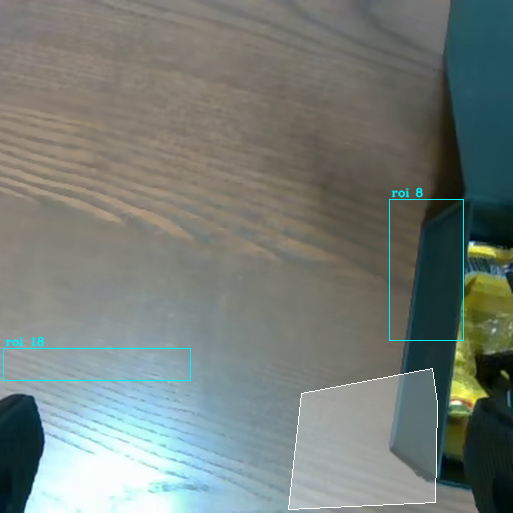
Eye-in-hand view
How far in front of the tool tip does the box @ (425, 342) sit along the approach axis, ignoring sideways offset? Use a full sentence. Along the tool axis, the box @ (425, 342) sits beyond the tool tip by 20.0 cm.
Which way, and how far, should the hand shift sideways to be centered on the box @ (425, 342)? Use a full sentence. The sideways correction needed to align the end effector with the box @ (425, 342) is 12.7 cm right.
